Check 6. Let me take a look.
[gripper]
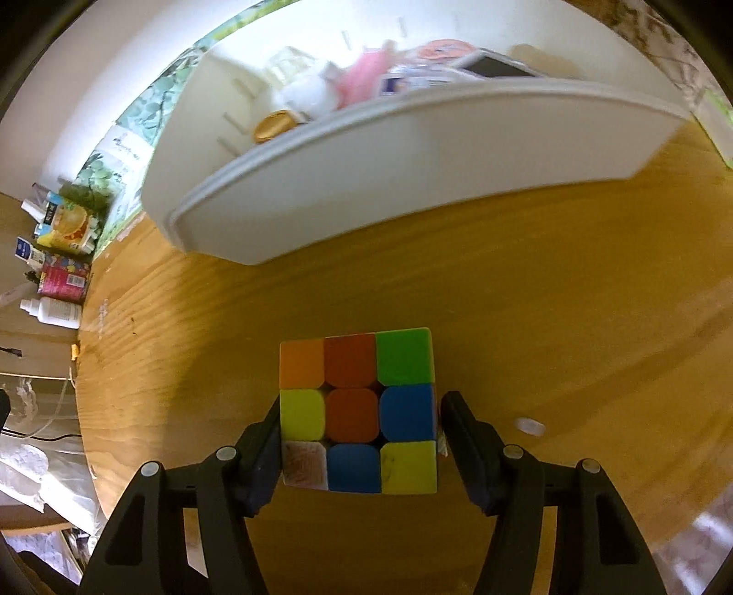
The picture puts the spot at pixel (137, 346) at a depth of 20.9 cm.
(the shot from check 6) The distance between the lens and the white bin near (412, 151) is 9.4 cm.
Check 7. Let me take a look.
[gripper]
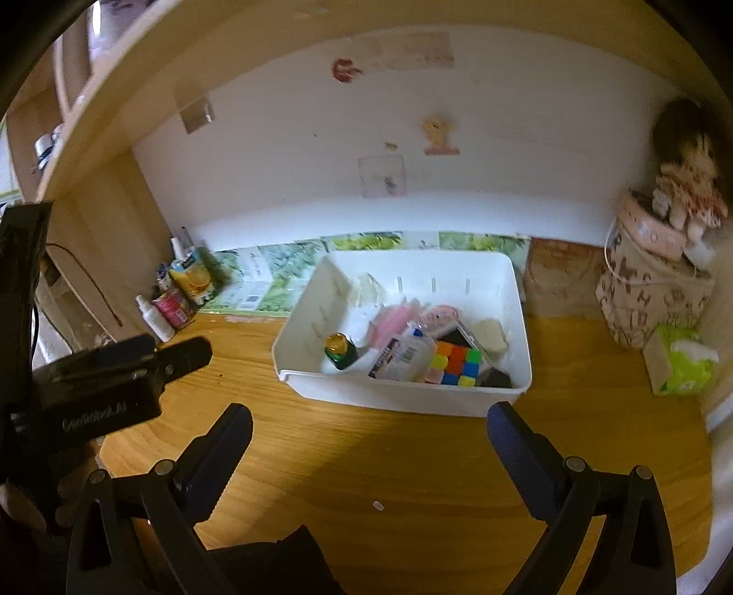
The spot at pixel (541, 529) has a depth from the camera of 20.9 cm.
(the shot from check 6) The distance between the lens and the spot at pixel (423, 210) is 15.0 cm.
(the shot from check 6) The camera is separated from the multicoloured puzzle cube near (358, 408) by 8.6 cm.
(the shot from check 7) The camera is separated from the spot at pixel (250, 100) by 31.5 cm.
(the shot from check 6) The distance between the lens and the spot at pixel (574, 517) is 4.8 cm.
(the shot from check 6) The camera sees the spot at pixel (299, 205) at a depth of 11.5 cm.
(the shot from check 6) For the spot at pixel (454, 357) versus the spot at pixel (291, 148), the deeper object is the spot at pixel (454, 357).
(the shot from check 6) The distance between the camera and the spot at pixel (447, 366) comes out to 13.6 cm.
